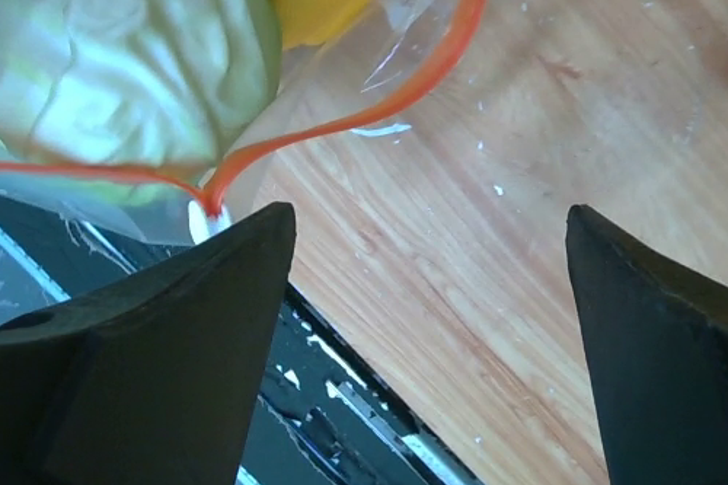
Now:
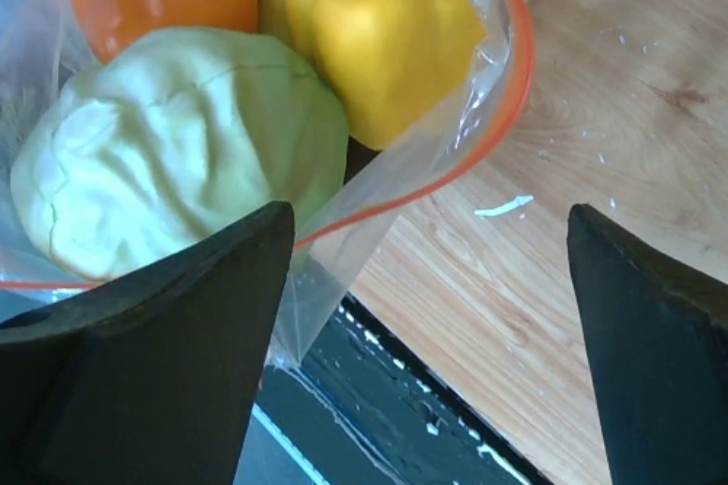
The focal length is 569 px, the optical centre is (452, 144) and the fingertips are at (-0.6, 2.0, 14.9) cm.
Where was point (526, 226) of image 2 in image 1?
[397, 150]
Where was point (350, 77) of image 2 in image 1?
out of view
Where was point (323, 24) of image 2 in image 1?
out of view
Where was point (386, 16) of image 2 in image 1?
out of view
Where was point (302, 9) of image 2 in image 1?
out of view
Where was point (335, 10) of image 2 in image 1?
out of view
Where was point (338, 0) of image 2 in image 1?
out of view
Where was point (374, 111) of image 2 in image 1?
[308, 22]
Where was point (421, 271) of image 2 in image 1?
[283, 176]
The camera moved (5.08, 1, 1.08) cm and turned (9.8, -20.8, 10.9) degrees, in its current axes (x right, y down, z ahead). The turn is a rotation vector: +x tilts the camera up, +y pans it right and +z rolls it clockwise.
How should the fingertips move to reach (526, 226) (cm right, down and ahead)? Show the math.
In image 1: (397, 150)
Lens distortion: small
With the camera's turn undone = (397, 150) rotated by (-9.8, 20.8, -10.9) degrees = (620, 241)
Disparity in x = 620 - 526 = 94 px
Pixels from centre = 620 - 452 = 168 px
Depth = (focal length · move right - pixels from centre · move ahead) / disparity = (569 · 5.08 - 168 · 1.08) / 94 = (2890.52 - 181.44) / 94 = 2709.08 / 94 = 28.8 cm
Right of the camera = (x - centre x) · depth / focal length = (526 - 452) · 28.8 / 569 = 3.7 cm
Down from the camera = (y - centre y) · depth / focal length = (226 - 144) · 28.8 / 569 = 4.2 cm
Offset = (right, down, depth) - fingertips = (3.7, 4.2, 28.8) - (-0.6, 2.0, 14.9) = (4.3, 2.2, 13.9) cm
Would the fingertips close on that exact spot? no
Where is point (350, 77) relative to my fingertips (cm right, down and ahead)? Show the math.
In image 1: out of view, so can't triangulate
Depth ≈ 18.9 cm
Right of the camera = (x - centre x) · depth / focal length = (350 - 452) · 18.9 / 569 = -3.4 cm
Down from the camera = (y - centre y) · depth / focal length = (77 - 144) · 18.9 / 569 = -2.2 cm
Offset = (right, down, depth) - fingertips = (-3.4, -2.2, 18.9) - (-0.6, 2.0, 14.9) = (-2.8, -4.2, 4.0) cm
Would the fingertips close on that exact spot? no
